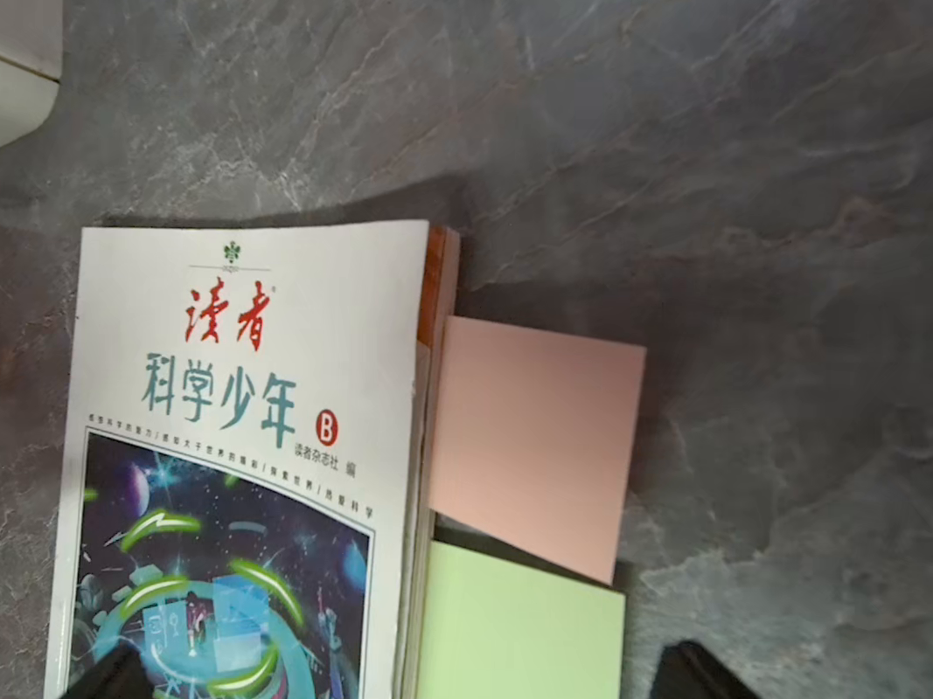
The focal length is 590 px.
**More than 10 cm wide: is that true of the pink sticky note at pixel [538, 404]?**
nope

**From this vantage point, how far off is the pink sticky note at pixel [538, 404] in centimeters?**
15.1 cm

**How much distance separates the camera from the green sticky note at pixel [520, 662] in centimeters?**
16.2 cm

